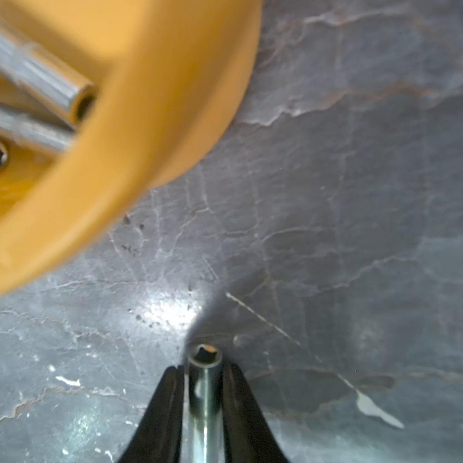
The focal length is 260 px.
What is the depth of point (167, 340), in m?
0.102
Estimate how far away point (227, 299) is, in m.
0.092
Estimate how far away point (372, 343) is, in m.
0.081
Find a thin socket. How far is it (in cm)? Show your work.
Location: (23, 61)
Endpoints: (7, 78), (33, 41)
Size in the image = sqrt((33 - 7)**2 + (78 - 41)**2) = 45 px
Actual size ~ 1.4 cm
Depth = focal length * actual size / size in the image = 260 * 1.4 / 45 = 8.1 cm
